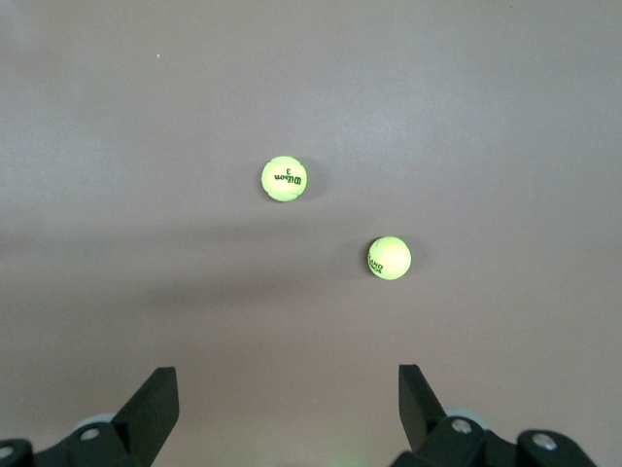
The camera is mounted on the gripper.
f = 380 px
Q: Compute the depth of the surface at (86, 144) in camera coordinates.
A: The surface at (86, 144) sits about 0.606 meters away.
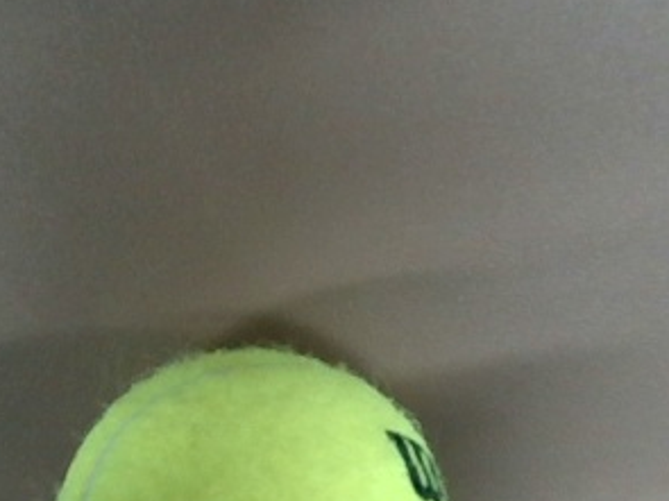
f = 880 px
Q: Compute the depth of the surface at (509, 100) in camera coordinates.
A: The surface at (509, 100) sits about 0.144 meters away.
